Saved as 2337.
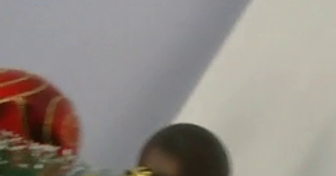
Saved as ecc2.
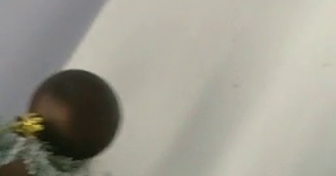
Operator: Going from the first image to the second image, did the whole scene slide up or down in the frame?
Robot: up
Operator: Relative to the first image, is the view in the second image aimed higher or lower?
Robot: lower
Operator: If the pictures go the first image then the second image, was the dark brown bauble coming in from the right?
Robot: yes
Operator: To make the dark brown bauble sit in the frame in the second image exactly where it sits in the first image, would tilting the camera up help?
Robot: yes
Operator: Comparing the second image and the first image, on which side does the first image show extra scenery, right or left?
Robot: left
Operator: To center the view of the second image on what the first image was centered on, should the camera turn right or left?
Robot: left
